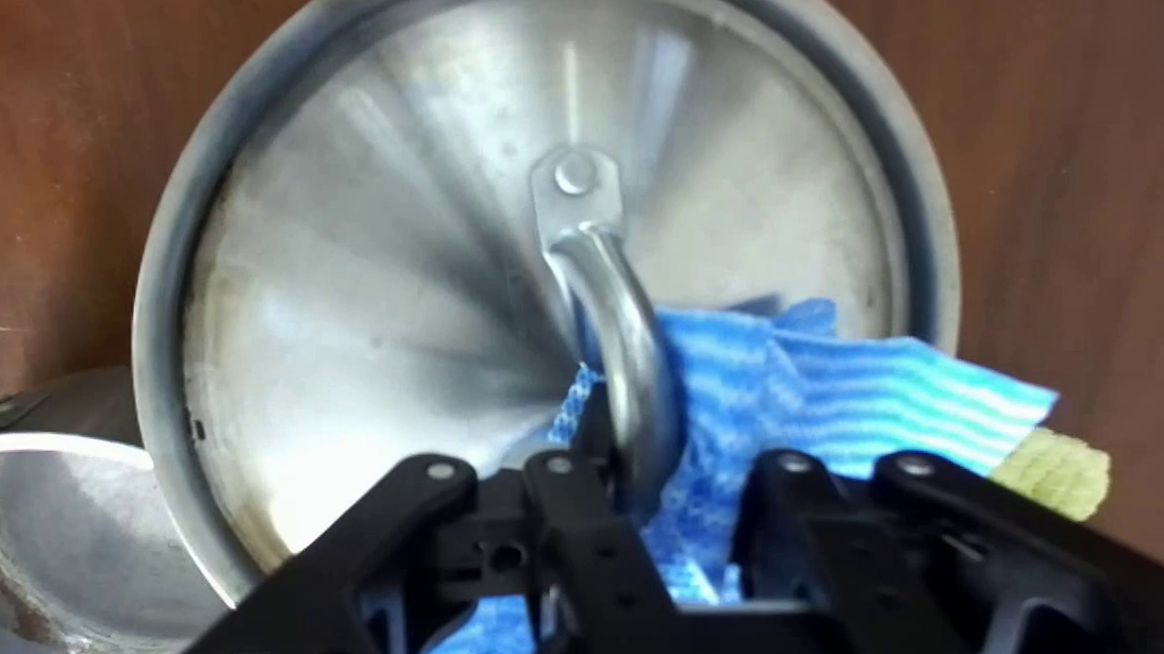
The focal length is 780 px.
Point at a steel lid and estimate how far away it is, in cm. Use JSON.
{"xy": [354, 305], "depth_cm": 17.9}
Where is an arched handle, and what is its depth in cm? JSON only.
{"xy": [638, 381], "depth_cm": 14.2}
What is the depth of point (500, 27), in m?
0.161
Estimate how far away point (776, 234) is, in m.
0.176
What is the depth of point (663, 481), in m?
0.142
